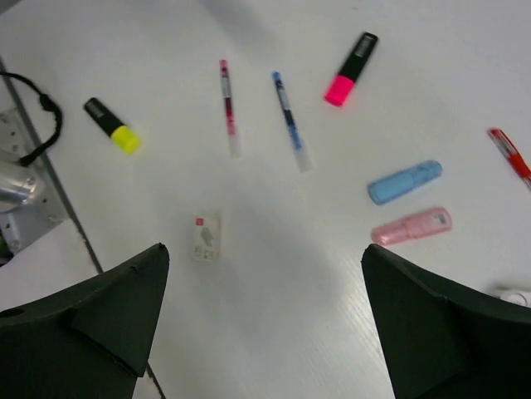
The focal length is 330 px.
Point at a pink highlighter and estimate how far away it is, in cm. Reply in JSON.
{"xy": [434, 220], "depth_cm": 35.7}
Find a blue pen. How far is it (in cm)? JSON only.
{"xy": [299, 149], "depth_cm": 40.6}
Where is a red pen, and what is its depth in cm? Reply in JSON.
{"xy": [235, 147], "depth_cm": 41.9}
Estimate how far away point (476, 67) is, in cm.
39.7
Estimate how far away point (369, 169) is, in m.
0.390
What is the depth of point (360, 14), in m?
0.434
